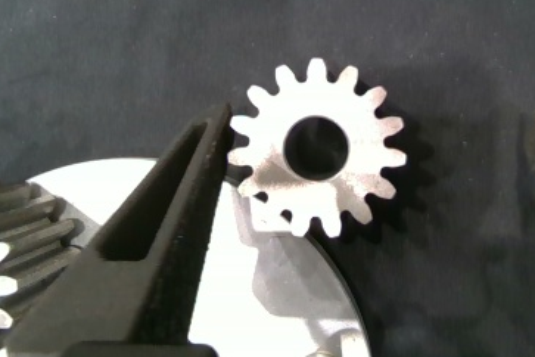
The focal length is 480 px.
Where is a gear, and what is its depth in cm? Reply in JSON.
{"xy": [316, 196], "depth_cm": 10.9}
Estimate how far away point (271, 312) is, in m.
0.13
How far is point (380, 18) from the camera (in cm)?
13.5
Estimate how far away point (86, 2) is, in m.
0.14
